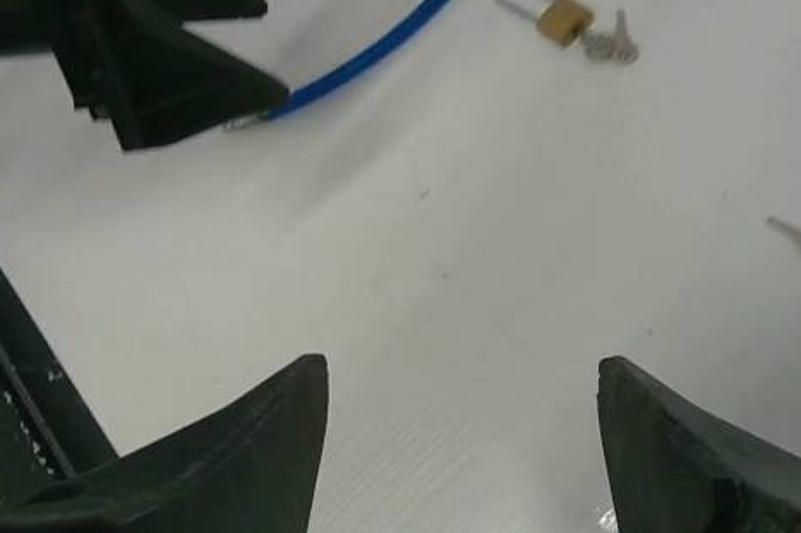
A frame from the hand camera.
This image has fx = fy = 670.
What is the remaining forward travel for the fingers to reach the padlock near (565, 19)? approx. 34.8 cm
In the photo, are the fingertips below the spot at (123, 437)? no
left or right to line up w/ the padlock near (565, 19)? right
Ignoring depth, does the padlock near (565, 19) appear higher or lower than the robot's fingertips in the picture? higher
